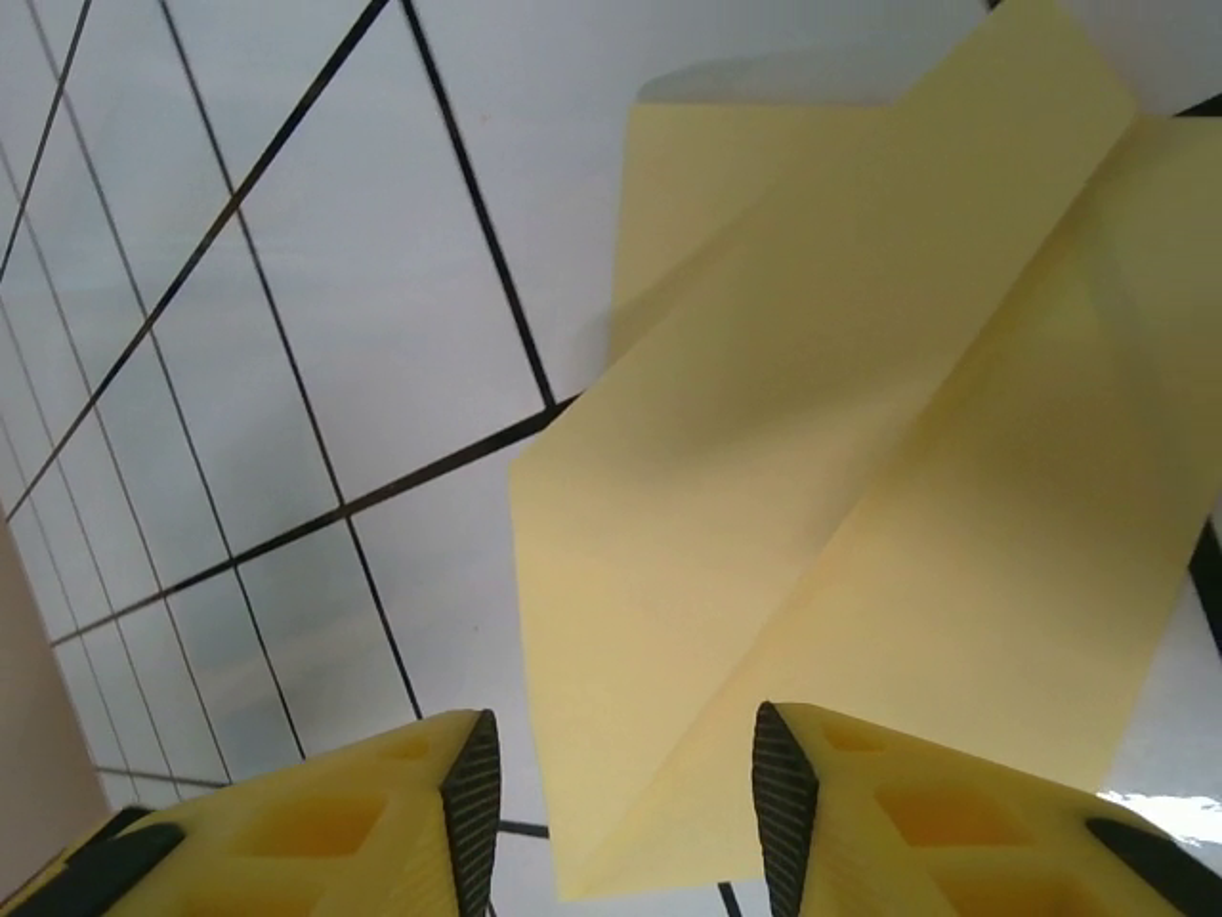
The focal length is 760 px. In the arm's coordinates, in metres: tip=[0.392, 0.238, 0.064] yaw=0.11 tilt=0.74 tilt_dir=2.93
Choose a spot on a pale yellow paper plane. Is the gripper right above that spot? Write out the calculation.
Pale yellow paper plane: at (837, 497)
Where the gripper would land: (817, 608)
Error right in the picture ≈ 0.004 m
Error up in the picture ≈ 0.022 m
Picture right, in the arm's axes = (cos(yaw), sin(yaw)) = (cos(0.11), sin(0.11)) = (0.994, 0.110)
Picture up, in the arm's axes = (-sin(yaw), cos(yaw)) = (-0.110, 0.994)
Move = error right × picture right + error up × picture up = 0.004 × (0.994, 0.110) + 0.022 × (-0.110, 0.994) = (0.002, 0.022) m
Target = tip + move = (0.392, 0.238) + (0.002, 0.022) = (0.394, 0.260) m
Distance to move = √(0.002² + 0.022²) = 0.022 m
Lined up (within 0.02 m)? 0.022 ≥ 0.02, so no
